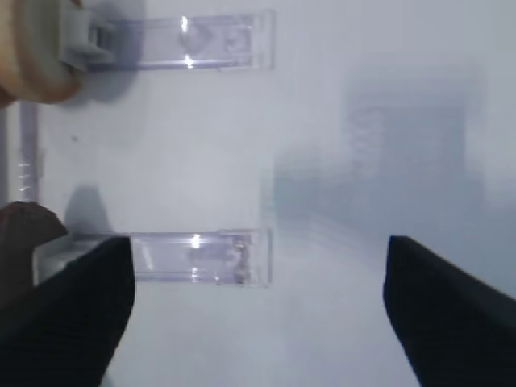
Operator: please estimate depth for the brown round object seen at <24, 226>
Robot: Looks like 225 millimeters.
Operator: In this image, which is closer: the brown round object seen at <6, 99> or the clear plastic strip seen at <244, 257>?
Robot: The nearer one is the brown round object.
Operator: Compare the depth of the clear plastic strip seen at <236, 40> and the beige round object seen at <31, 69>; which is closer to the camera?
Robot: The beige round object, it seems.
